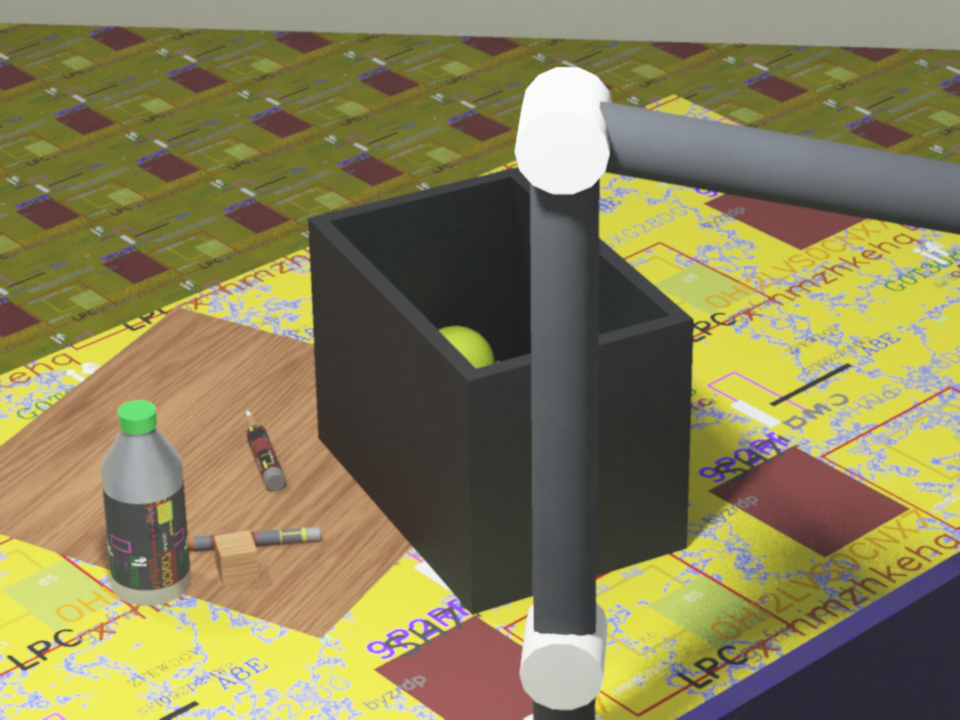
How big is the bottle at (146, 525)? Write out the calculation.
Real size ~ 17.3 cm
Edges: (136, 400), (153, 604)
Size in the image = sqrt((153 - 136)**2 + (604 - 400)**2) = 205 px
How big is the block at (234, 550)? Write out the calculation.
Real size ~ 4.1 cm
Edges: (232, 533), (240, 582)
Size in the image = sqrt((240 - 232)**2 + (582 - 533)**2) = 50 px
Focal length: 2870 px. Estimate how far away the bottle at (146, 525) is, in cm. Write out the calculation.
Depth = focal length * real size / size in the image = 2870 * 17.3 / 205 = 242.2 cm
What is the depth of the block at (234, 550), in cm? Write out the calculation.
Depth = focal length * real size / size in the image = 2870 * 4.1 / 50 = 235.3 cm
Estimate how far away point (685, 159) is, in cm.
183.8
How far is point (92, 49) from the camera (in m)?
5.381
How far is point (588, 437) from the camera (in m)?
1.962
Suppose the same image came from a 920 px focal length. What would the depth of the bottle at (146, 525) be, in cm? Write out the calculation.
Depth = focal length * real size / size in the image = 920 * 17.3 / 205 = 77.6 cm
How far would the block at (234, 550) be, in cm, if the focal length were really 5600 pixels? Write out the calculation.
Depth = focal length * real size / size in the image = 5600 * 4.1 / 50 = 459.2 cm
